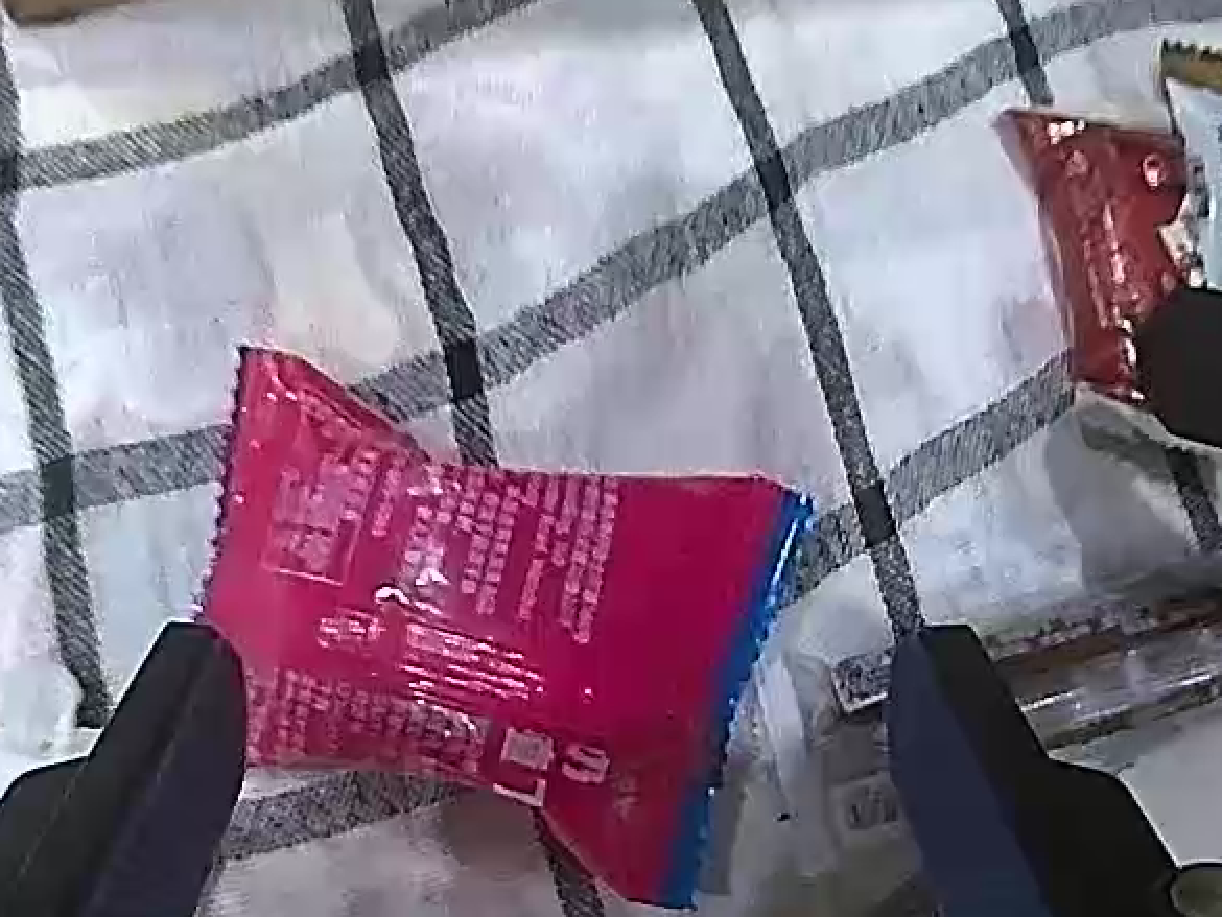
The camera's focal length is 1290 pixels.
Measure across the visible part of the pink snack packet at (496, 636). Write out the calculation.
Physical size ≈ 7.1 cm
Edges: (212, 562), (739, 700)
Size in pixels = sqrt((739 - 212)^2 + (700 - 562)^2) = 545 px
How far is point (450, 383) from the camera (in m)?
0.186
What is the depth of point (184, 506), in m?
0.176
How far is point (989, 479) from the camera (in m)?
0.191
